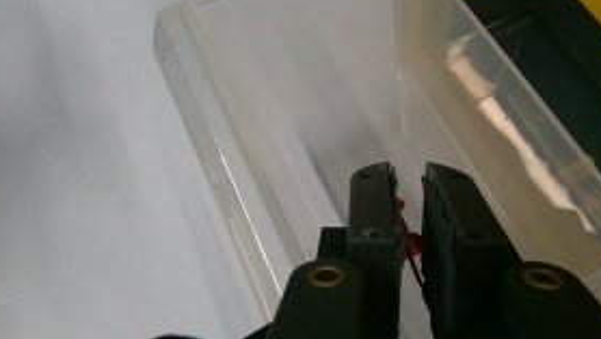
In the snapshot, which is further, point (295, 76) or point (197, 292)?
point (197, 292)

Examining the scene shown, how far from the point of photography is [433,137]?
8.47 inches

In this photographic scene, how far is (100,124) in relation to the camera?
0.836 ft

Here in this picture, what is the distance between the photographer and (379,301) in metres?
0.07

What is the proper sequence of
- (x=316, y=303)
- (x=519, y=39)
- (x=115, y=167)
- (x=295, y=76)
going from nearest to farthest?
(x=316, y=303) → (x=295, y=76) → (x=519, y=39) → (x=115, y=167)

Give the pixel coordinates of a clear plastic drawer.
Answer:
[260,124]

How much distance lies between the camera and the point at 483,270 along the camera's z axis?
67 mm

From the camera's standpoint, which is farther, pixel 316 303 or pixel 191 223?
pixel 191 223

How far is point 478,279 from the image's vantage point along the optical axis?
0.07m

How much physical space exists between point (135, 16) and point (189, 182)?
11.3 cm

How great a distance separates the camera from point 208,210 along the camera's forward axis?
22.4 cm

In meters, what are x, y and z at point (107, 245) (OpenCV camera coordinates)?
(-0.087, 0.035, 0.228)

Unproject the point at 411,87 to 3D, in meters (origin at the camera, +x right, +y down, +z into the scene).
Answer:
(0.055, -0.041, 0.227)

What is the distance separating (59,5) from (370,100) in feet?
0.65

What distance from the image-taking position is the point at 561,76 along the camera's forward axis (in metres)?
0.20

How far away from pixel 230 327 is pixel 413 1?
0.15 meters

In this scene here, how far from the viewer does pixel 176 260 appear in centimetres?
21.8

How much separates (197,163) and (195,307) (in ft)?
0.22
